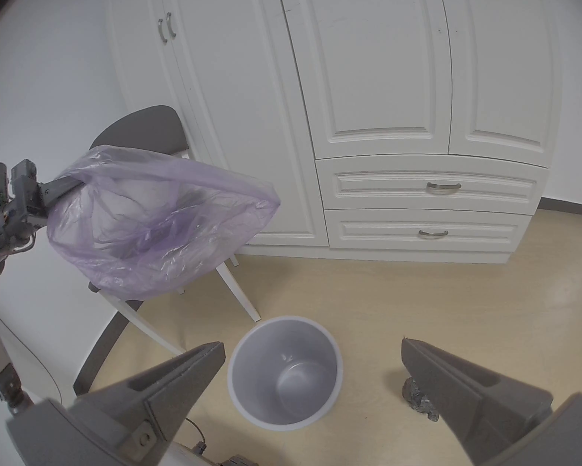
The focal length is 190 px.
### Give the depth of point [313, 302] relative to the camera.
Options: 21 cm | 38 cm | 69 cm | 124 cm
69 cm

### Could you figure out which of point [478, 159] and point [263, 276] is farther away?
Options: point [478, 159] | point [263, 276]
point [263, 276]

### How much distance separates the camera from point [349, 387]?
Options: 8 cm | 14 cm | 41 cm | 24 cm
41 cm

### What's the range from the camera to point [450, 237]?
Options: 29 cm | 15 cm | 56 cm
56 cm

